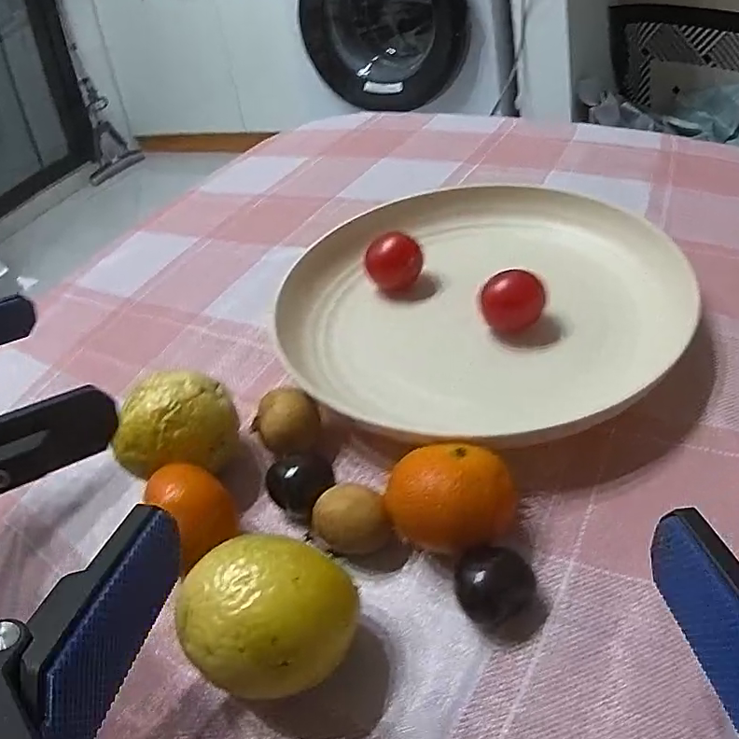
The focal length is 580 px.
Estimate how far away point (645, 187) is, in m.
0.363
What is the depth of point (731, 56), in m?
1.255
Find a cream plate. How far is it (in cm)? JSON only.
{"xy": [413, 365], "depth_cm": 25.1}
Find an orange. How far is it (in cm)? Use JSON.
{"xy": [449, 495], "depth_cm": 16.2}
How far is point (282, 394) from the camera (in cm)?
21.6
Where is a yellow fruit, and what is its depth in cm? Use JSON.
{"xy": [268, 609], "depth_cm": 12.8}
